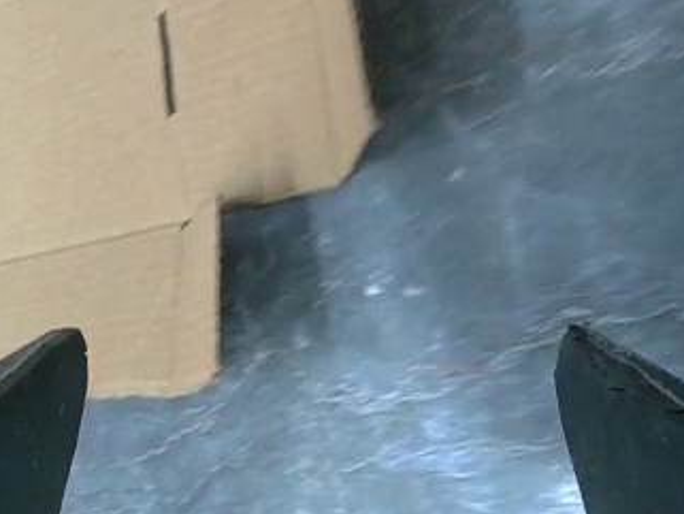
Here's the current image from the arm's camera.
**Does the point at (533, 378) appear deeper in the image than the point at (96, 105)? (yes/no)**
no

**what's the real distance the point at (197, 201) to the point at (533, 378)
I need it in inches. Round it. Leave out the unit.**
4

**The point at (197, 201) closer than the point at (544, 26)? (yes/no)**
no

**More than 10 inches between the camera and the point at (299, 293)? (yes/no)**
no

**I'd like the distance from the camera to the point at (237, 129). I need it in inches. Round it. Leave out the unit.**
9

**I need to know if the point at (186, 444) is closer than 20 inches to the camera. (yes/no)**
yes

